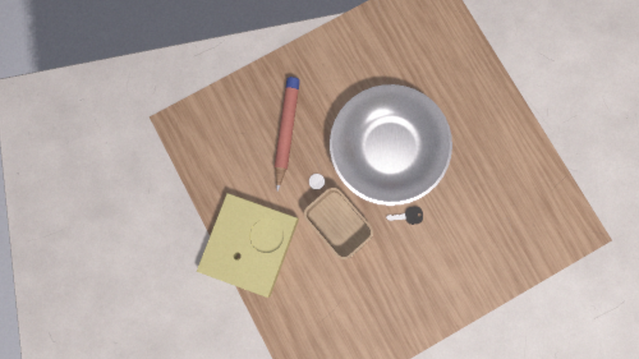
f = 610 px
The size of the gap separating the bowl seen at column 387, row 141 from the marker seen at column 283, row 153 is 2.0 in.
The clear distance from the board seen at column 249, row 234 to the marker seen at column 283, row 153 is 0.9 in.
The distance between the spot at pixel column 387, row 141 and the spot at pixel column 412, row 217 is 3.7 in.
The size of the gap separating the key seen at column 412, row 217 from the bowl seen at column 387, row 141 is 0.7 in.
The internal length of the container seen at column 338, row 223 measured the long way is 2.7 in.
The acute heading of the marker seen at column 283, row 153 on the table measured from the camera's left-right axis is 83 degrees.
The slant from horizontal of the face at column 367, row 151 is 0 degrees.
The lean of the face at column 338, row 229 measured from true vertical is 90 degrees.
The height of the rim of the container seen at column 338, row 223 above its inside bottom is 1.0 in.
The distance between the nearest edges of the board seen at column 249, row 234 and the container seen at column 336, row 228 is 0.4 in.
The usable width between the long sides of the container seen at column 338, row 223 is 1.8 in.
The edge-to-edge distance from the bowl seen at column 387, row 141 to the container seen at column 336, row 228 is 0.4 in.
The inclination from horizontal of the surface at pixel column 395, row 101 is 41 degrees.
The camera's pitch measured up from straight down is 9 degrees.
